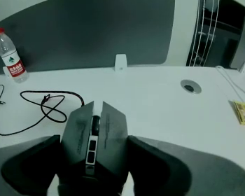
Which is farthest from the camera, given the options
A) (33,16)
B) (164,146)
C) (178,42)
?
(178,42)

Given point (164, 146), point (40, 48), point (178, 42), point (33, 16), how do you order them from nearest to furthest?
1. point (164, 146)
2. point (33, 16)
3. point (40, 48)
4. point (178, 42)

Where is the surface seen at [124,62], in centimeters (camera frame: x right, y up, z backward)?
(0.9, 11.5, -34.0)

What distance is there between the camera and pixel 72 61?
326 mm

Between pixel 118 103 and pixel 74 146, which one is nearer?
pixel 74 146

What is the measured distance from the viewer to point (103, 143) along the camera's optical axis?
95mm

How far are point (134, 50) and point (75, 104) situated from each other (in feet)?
0.791

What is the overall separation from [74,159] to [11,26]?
0.456 m

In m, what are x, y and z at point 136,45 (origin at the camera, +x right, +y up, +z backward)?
(0.050, 0.158, -0.309)

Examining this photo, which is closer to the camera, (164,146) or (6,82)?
(164,146)

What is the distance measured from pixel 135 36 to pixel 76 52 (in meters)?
0.195

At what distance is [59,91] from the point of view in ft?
0.894

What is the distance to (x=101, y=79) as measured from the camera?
0.322 meters

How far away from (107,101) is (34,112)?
7.81 inches

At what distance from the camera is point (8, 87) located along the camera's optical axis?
262mm

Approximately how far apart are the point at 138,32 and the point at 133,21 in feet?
0.119

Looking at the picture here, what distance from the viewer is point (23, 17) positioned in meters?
0.177

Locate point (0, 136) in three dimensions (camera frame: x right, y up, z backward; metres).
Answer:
(-0.291, -0.113, -0.146)

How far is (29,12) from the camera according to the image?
173mm

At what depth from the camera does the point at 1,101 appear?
0.205 metres

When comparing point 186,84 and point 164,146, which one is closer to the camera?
point 164,146

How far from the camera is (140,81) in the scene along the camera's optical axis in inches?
12.75

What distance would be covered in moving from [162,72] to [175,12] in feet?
1.023
